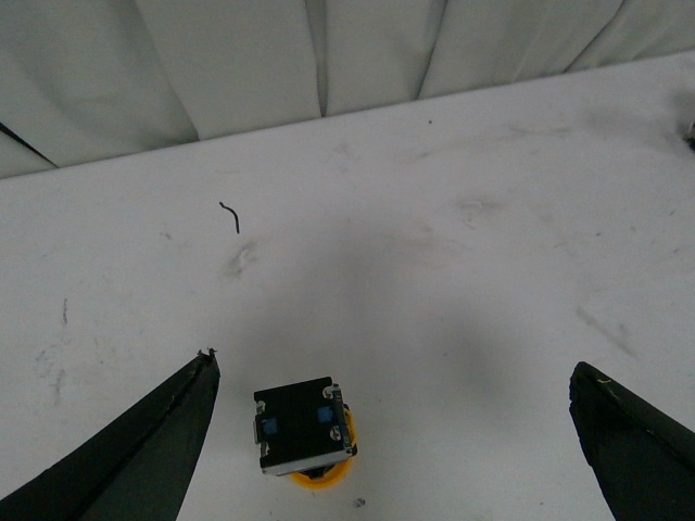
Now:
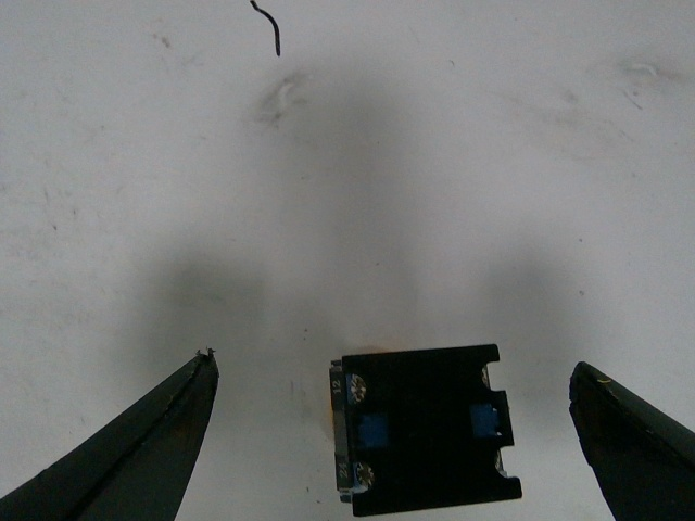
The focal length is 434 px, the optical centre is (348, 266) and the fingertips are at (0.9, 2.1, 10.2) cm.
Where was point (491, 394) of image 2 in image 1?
[328, 402]
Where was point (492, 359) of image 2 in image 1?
[328, 385]
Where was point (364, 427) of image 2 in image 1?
[265, 425]
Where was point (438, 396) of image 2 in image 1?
[302, 406]
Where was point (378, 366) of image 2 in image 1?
[271, 394]
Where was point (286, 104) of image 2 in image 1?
[244, 262]
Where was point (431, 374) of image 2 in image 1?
[298, 395]
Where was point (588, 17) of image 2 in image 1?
[433, 178]
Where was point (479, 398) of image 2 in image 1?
[323, 404]
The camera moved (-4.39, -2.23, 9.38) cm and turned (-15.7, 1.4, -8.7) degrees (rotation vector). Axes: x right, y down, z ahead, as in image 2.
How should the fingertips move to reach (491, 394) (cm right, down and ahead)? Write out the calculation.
In image 1: (328, 402)
Lens distortion: small
With the camera's turn undone = (328, 402) rotated by (15.7, -1.4, 8.7) degrees = (308, 274)
Shift in x = 308 − 491 = -183 px
Pixels from centre = 308 − 348 = -40 px
Depth = (focal length × move right − pixels from centre × move ahead) / shift = (434 × (-4.39) − (-40) × 9.38) / (-183) = (-1905.26 − (-375.2)) / (-183) = -1530.06 / (-183) = 8.4 cm
Right of the camera = (x − centre x) × depth / focal length = (491 − 348) × 8.4 / 434 = 2.8 cm
Down from the camera = (y − centre y) × depth / focal length = (394 − 266) × 8.4 / 434 = 2.5 cm
Offset = (right, down, depth) − fingertips = (2.8, 2.5, 8.4) − (0.9, 2.1, 10.2) = (1.9, 0.4, -1.8) cm
Between the fingers? yes
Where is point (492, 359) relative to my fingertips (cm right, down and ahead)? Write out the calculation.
In image 1: (328, 385)
Lens distortion: small
With the camera's turn undone = (328, 385) rotated by (15.7, -1.4, 8.7) degrees = (310, 259)
Shift in x = 310 − 492 = -182 px
Pixels from centre = 310 − 348 = -38 px
Depth = (focal length × move right − pixels from centre × move ahead) / shift = (434 × (-4.39) − (-38) × 9.38) / (-182) = (-1905.26 − (-356.44)) / (-182) = -1548.82 / (-182) = 8.5 cm
Right of the camera = (x − centre x) × depth / focal length = (492 − 348) × 8.5 / 434 = 2.8 cm
Down from the camera = (y − centre y) × depth / focal length = (359 − 266) × 8.5 / 434 = 1.8 cm
Offset = (right, down, depth) − fingertips = (2.8, 1.8, 8.5) − (0.9, 2.1, 10.2) = (1.9, -0.3, -1.7) cm
Between the fingers? maybe
